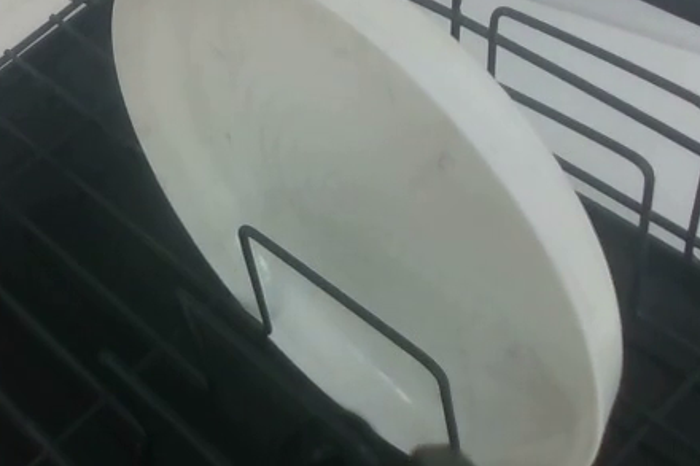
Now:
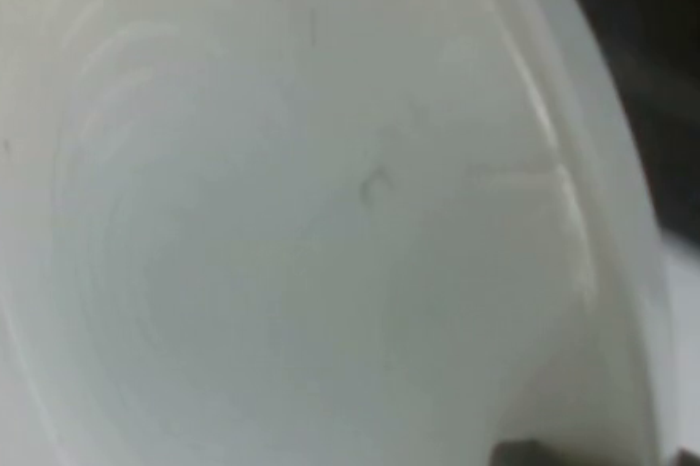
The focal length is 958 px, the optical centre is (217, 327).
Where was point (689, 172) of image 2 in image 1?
out of view
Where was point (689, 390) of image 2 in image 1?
out of view
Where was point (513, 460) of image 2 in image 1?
on the gripper
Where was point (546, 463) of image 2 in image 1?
on the gripper
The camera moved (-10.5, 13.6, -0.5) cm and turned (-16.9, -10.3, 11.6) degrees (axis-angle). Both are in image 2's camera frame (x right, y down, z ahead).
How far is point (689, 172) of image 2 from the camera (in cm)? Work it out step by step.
Same point in image 1: out of view, so can't triangulate
Estimated depth: about 33.8 cm
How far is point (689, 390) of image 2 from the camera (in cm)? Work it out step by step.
Same point in image 1: out of view, so can't triangulate
Estimated depth: about 33.9 cm
